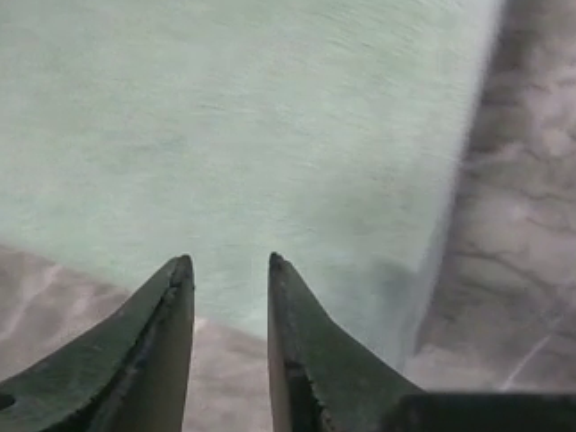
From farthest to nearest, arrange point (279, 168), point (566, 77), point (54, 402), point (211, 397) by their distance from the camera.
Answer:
point (211, 397), point (279, 168), point (566, 77), point (54, 402)

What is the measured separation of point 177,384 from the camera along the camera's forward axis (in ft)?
0.458

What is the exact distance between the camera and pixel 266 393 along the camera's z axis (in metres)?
0.218

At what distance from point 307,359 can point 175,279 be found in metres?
0.048

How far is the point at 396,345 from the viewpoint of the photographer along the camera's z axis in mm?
200

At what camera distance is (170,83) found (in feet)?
0.656

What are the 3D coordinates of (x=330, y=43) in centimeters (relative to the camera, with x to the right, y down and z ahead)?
(1.1, -4.5, 18.3)

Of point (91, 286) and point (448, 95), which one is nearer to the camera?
point (448, 95)

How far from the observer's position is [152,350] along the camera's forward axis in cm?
10.5

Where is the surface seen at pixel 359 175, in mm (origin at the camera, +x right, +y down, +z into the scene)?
(19, -11, 190)

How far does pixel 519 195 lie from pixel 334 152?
0.160 feet

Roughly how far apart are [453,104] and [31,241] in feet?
0.477

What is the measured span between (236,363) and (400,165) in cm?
8.1

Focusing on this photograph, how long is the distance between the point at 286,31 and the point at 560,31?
0.223ft

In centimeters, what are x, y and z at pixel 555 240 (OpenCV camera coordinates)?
(6.7, 0.6, 18.1)

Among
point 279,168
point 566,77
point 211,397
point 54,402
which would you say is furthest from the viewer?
point 211,397

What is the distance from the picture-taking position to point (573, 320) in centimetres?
18.4

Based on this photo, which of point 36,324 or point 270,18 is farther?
point 36,324

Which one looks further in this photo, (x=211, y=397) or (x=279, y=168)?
(x=211, y=397)

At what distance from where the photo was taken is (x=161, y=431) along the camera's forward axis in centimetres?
12.0

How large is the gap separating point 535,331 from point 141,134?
0.123 meters

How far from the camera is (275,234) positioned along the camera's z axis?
0.202m

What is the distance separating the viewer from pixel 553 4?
0.168 m
